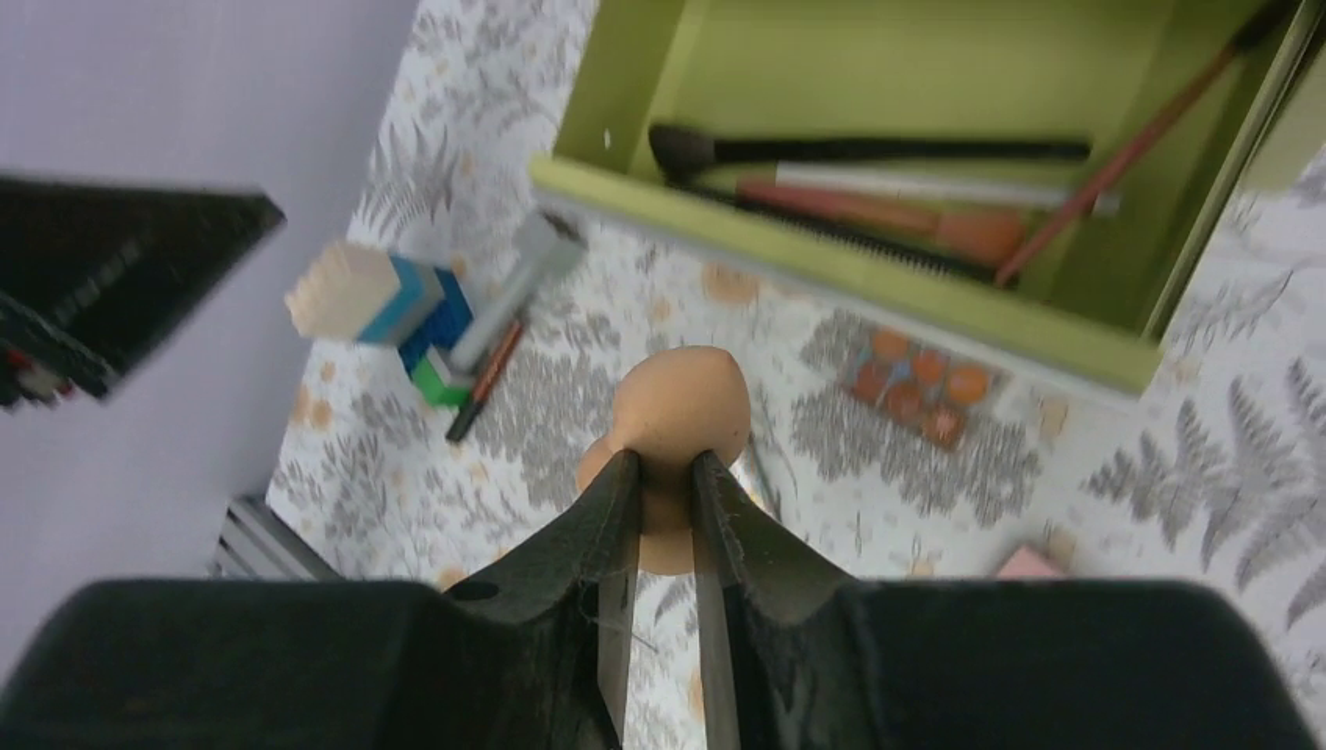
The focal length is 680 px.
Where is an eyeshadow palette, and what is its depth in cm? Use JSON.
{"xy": [928, 386], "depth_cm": 32.6}
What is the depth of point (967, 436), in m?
0.319
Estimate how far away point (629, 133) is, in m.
0.326
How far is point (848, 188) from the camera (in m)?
0.273
